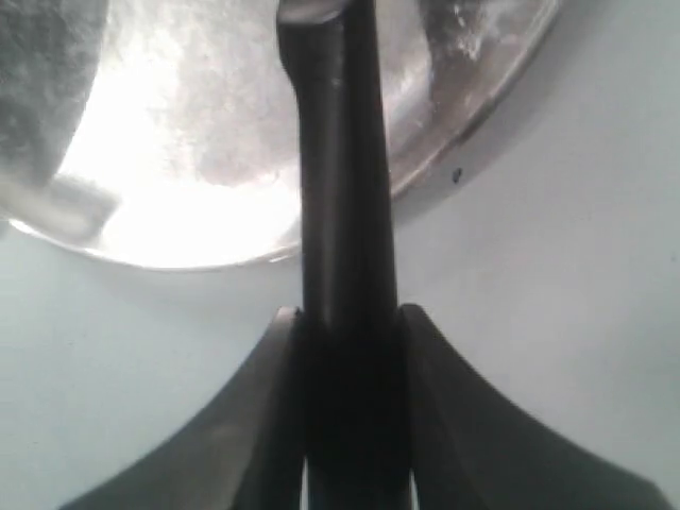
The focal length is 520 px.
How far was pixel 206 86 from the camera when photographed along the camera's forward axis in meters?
0.169

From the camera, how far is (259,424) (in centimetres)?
7.7

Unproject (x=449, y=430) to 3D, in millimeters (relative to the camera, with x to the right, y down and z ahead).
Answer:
(15, 28, 73)

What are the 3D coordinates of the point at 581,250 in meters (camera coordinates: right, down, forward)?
(0.070, 0.006, 0.151)

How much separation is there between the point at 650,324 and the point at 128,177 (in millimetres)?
170

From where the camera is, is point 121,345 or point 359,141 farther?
point 121,345

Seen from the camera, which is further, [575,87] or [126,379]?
[126,379]

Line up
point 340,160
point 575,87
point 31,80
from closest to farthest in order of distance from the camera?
point 340,160 → point 575,87 → point 31,80

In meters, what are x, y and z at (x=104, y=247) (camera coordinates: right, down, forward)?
(-0.082, 0.006, 0.185)

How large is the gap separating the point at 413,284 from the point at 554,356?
4.7cm

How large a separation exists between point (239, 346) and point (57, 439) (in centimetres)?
9.9

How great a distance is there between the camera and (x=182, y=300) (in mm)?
192

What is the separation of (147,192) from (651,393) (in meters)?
0.171

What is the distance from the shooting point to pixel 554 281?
0.155 meters

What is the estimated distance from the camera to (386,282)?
0.347ft

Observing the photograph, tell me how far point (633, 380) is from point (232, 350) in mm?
130

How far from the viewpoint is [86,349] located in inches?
8.22

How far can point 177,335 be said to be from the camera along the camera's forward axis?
19.6cm

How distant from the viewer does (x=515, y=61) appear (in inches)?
5.49

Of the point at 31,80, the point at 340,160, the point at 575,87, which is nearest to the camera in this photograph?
the point at 340,160

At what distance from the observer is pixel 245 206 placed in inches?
6.69

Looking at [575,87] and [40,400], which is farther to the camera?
[40,400]
